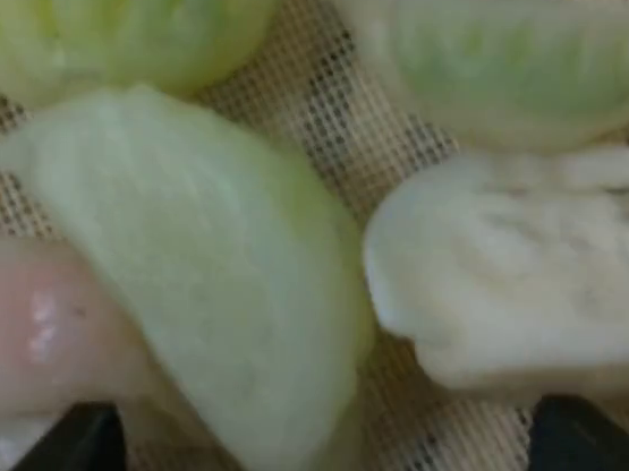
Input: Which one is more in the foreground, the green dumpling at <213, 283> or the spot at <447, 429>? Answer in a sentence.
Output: The green dumpling at <213, 283> is nearer.
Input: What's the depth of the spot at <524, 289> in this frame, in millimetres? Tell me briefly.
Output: Depth: 110 millimetres.
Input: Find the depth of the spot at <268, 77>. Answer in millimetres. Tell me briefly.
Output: Approximately 131 millimetres.
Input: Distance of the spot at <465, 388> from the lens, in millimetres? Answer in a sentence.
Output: I'd say 112 millimetres.
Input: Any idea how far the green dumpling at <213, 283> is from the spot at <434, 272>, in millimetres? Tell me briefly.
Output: 24 millimetres or so.
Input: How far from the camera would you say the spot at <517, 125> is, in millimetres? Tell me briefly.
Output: Looks like 122 millimetres.
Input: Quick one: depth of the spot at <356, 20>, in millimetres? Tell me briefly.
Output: Maybe 124 millimetres.
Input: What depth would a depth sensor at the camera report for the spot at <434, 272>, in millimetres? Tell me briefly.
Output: 111 millimetres.
